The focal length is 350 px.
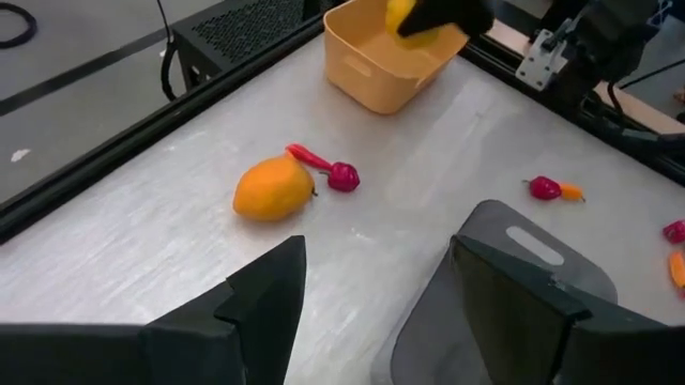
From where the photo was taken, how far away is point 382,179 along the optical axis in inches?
16.14

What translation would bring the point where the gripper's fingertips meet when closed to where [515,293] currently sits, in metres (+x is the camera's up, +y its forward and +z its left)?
(-0.001, -0.038, -0.025)

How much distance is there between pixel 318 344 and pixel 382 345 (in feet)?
0.191

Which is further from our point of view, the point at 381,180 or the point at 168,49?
the point at 168,49

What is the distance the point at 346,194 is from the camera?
1.275ft

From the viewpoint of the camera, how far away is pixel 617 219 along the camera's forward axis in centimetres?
45.1

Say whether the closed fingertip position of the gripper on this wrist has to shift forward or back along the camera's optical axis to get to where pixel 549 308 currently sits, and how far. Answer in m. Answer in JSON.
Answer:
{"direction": "back", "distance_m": 0.047}

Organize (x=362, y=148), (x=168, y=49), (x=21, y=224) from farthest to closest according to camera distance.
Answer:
(x=168, y=49) > (x=362, y=148) > (x=21, y=224)

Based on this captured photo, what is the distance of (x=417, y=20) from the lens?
0.366 m

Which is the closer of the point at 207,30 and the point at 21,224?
the point at 21,224

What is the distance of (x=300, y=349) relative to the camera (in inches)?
11.66

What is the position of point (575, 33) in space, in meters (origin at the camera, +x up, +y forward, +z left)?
(0.231, 0.486, -0.325)

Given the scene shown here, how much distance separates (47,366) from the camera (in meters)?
0.036

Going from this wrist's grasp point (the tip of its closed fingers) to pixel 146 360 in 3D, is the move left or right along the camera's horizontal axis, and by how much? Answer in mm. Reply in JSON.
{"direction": "left", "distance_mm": 31}

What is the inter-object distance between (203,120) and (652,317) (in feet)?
1.820

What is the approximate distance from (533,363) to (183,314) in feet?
0.218

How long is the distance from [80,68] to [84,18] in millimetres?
375

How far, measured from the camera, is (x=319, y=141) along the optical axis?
421 millimetres

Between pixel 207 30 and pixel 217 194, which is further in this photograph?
pixel 207 30

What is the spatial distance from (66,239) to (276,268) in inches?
12.70

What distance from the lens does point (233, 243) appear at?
0.334 meters

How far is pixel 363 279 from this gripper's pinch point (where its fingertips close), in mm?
239

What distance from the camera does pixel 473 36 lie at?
12.29 inches

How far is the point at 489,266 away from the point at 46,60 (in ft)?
6.689

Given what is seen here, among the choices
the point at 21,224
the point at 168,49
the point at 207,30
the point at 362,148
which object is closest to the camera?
the point at 21,224

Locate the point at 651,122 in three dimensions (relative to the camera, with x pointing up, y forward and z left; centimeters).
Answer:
(12.7, 58.6, -52.2)

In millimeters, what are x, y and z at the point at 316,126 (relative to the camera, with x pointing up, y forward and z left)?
(87, 433, 36)
